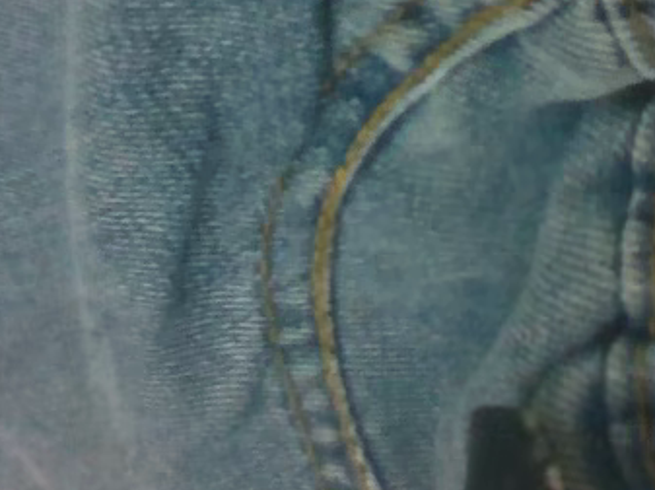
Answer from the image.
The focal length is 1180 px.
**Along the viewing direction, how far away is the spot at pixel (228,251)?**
15.3 centimetres

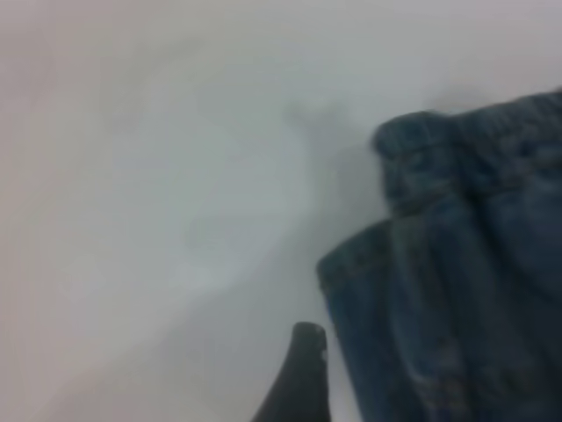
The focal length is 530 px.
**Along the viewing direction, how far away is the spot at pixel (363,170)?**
27.5 centimetres

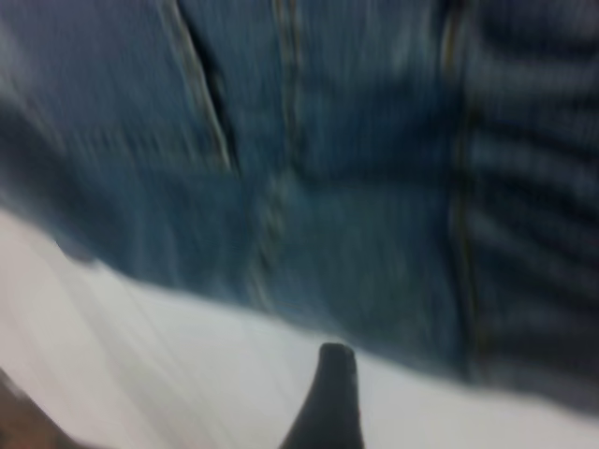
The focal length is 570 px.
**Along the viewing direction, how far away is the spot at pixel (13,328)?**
47.0 centimetres

